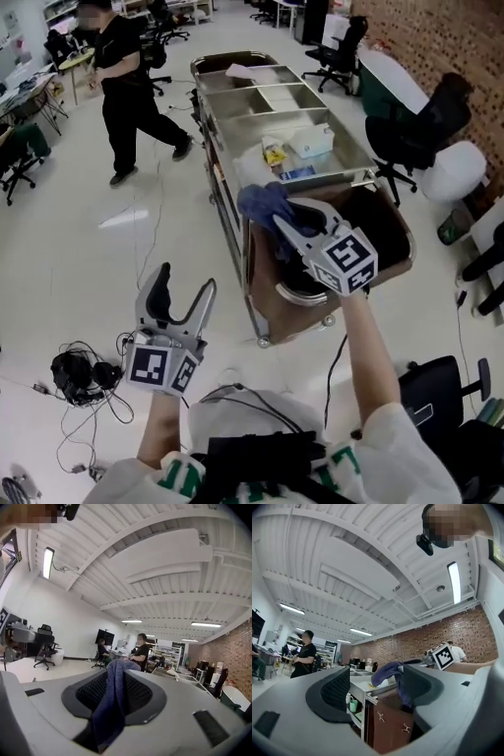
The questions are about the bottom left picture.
Figure out whether the surface at [94, 592] or the surface at [130, 607] is nearer the camera.
Answer:
surface at [94, 592]
How much distance lies between the surface at [71, 621] and the surface at [56, 633], point to point (feet)?
Answer:
2.5
Is the surface at [181, 661] more in the foreground than the surface at [154, 580]? Yes or no?
Answer:
No.
Tell me how far it is between the surface at [130, 607] and the surface at [94, 592]. (in feet)
Answer:
5.3
The surface at [71, 621] is it farther from camera than the surface at [56, 633]? Yes or no?
Answer:
Yes.
